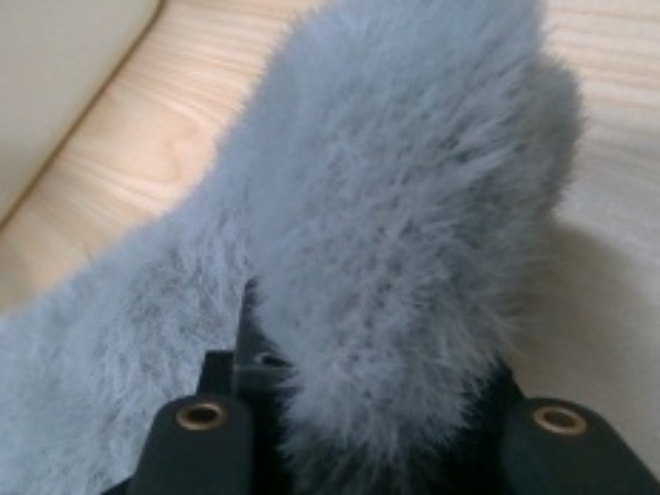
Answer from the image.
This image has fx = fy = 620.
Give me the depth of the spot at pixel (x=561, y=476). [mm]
Roughly 62 millimetres from the viewpoint.

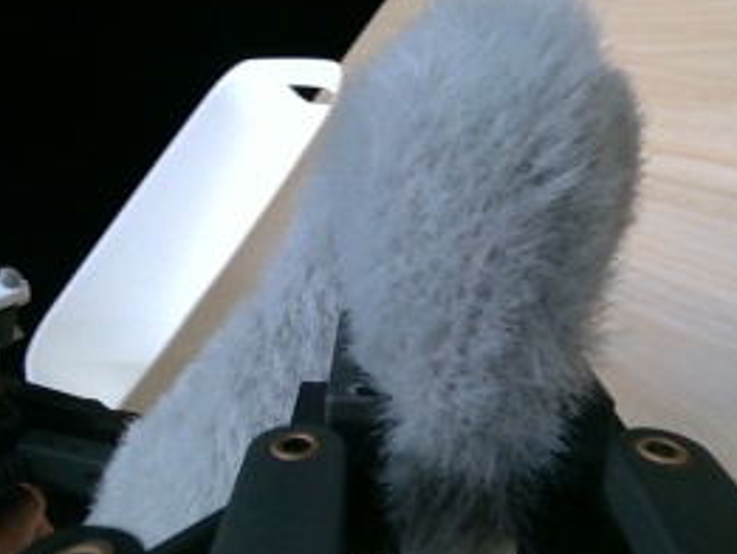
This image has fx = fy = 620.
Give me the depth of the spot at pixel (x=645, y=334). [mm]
Roughly 248 millimetres from the viewpoint.

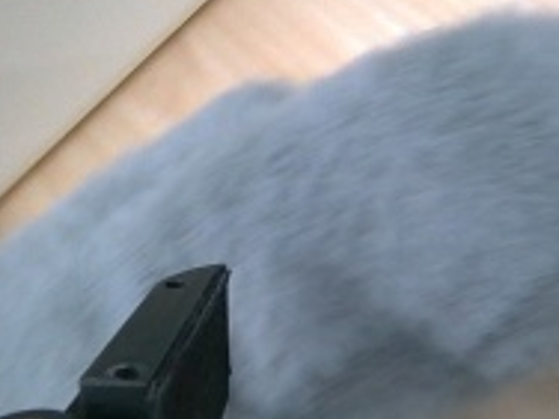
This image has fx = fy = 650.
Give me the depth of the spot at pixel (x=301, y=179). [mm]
Roughly 145 millimetres from the viewpoint.

